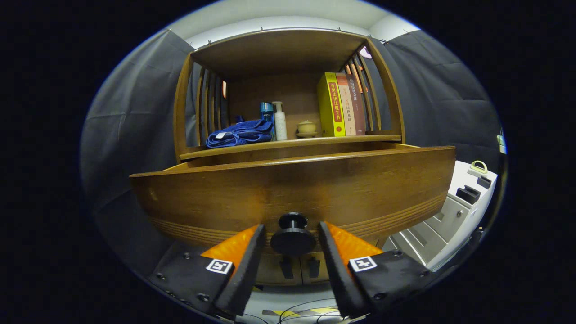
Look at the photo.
Q1. Is the surface at (279,135) nearer to the camera than the surface at (235,126), or the other way round?
A1. The surface at (235,126), I think.

Q2. Pick the nearer of the surface at (205,231) and the surface at (231,254).
A2. The surface at (231,254) is closer to the camera.

Q3. What is the depth value of the surface at (403,203)?
A3. Somewhere near 147 mm.

Q4. If I'm looking through this camera, how far away is the surface at (316,218)?
A4. About 148 mm from the camera.

Q5. Tell me how far into the scene the surface at (239,140) sits, measured from the camera.
A5. That's 383 mm.

Q6. From the surface at (235,126), how far is the surface at (231,254)?
A6. Estimated: 423 mm.

